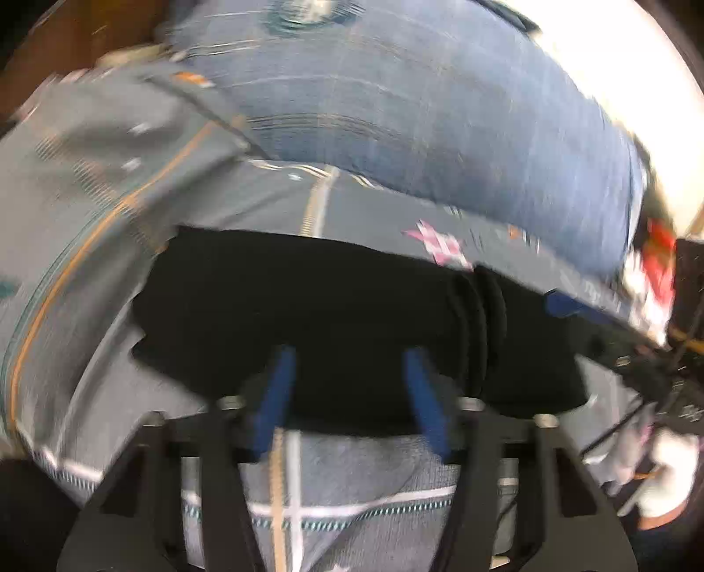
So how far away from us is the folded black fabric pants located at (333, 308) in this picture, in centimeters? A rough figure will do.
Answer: 18 centimeters
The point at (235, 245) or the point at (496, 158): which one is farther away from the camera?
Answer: the point at (496, 158)
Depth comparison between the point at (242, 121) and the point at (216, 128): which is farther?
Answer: the point at (242, 121)
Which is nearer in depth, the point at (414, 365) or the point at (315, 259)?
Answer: the point at (414, 365)
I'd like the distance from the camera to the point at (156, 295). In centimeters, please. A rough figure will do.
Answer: 15 centimeters
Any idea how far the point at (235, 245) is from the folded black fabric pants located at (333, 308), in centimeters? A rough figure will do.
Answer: 9 centimeters
